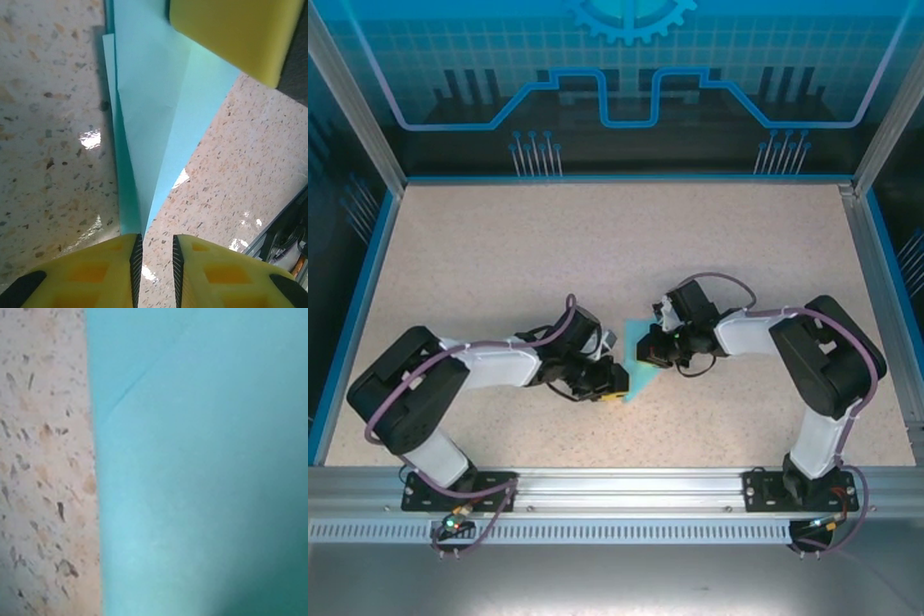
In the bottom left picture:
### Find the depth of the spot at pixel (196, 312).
~7.6 cm

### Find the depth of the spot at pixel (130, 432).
~9.2 cm

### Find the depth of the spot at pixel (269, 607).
~8.0 cm

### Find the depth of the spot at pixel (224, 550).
~8.4 cm

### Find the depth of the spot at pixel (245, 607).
~8.3 cm

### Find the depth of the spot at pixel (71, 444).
~10.5 cm

